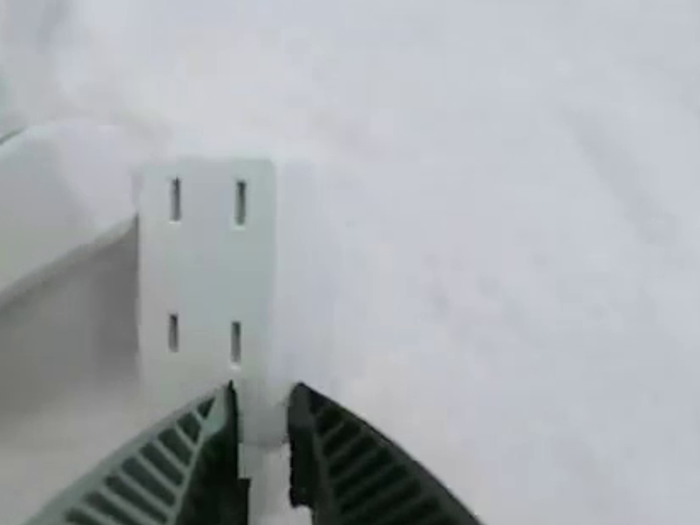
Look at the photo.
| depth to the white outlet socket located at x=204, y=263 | 124 millimeters |
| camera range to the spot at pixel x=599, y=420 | 137 millimeters |
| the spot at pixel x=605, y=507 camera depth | 138 millimeters |
